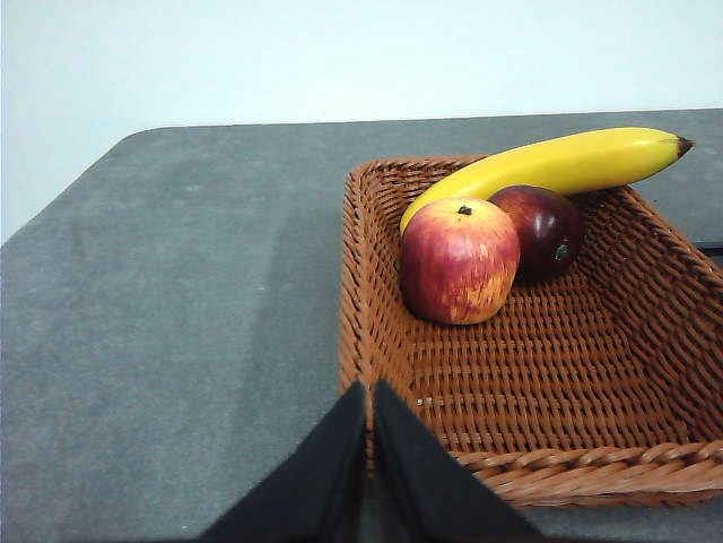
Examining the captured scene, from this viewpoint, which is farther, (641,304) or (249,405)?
(641,304)

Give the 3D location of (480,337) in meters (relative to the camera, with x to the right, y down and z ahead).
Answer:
(0.067, 0.039, 0.309)

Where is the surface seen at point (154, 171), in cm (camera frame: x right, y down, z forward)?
(-23.9, -11.2, 57.1)

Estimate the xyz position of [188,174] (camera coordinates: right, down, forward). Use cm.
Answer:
(-19.7, -10.6, 55.9)

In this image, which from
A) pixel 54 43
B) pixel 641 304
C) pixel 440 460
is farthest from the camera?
pixel 54 43

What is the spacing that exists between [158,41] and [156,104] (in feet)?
0.26

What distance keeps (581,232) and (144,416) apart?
28.5 cm

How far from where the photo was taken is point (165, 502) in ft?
0.76

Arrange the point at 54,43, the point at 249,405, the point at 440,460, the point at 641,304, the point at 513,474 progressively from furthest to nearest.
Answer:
the point at 54,43, the point at 641,304, the point at 249,405, the point at 513,474, the point at 440,460

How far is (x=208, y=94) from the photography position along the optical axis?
2.227 ft

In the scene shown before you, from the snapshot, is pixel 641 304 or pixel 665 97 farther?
pixel 665 97

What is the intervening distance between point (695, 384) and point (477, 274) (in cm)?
11.7

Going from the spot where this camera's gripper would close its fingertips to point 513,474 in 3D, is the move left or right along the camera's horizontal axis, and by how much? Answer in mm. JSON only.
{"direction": "right", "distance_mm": 48}

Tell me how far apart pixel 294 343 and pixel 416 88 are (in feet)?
1.59

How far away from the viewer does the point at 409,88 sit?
691 mm

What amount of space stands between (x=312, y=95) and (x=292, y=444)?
0.54m

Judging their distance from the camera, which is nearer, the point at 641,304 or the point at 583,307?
the point at 641,304

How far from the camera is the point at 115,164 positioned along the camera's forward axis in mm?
592

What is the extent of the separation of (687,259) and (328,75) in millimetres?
522

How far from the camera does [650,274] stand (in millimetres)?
302

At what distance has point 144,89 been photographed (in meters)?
0.67

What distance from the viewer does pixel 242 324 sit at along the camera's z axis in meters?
0.34

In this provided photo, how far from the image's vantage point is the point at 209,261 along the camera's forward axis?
405 millimetres

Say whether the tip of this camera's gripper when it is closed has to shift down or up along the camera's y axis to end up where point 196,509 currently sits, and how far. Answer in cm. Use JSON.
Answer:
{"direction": "down", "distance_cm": 7.5}

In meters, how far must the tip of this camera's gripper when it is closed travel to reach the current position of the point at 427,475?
0.04

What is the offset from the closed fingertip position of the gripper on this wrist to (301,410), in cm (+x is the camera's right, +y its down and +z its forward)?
(-3.8, 4.4, 15.2)

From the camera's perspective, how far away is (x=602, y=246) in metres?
0.35
